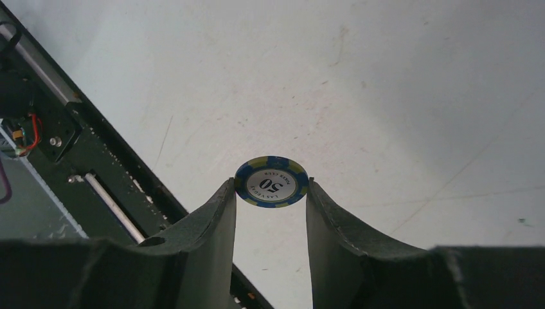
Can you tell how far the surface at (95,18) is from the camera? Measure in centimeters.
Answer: ~34.7 cm
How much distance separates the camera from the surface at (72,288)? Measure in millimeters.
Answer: ~30 mm
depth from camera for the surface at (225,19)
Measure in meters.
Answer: ~0.299 m
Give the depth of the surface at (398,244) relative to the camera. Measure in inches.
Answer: ~2.8 in
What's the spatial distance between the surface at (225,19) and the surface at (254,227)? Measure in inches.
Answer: ~9.1 in
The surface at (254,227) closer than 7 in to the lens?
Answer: Nope
